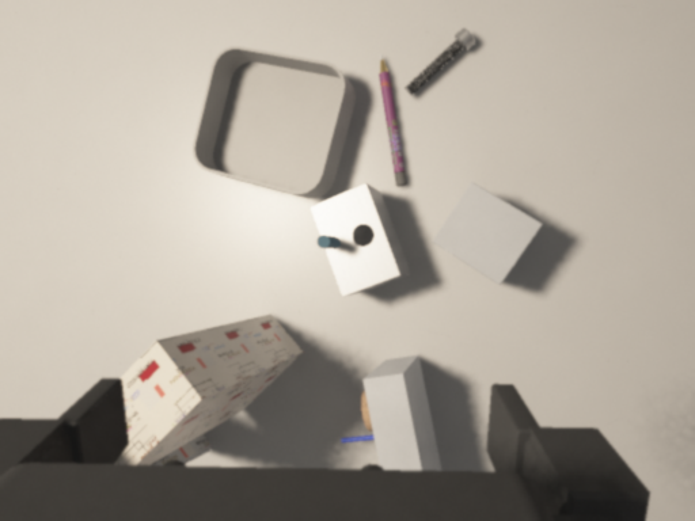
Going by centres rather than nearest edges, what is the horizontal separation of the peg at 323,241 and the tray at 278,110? 14.8 centimetres
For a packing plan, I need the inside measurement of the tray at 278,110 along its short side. 12.4 centimetres
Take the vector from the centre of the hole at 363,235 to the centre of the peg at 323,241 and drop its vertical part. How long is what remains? 2.7 centimetres
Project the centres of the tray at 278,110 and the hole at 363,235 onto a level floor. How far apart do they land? 15.9 centimetres
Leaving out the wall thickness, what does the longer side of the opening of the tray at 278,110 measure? 14.2 centimetres
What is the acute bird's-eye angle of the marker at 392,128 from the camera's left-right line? 81°
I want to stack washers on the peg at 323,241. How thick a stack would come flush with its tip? 3.2 centimetres
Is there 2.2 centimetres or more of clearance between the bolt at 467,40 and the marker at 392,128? No
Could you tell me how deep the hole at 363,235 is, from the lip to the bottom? 3.8 centimetres
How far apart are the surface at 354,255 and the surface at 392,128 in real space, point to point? 13.5 centimetres
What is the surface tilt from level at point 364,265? 0°
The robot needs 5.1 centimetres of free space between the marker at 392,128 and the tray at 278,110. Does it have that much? No
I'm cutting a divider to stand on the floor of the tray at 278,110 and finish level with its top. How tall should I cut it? 3.5 centimetres
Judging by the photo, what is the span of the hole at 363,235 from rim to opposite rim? 2.1 centimetres
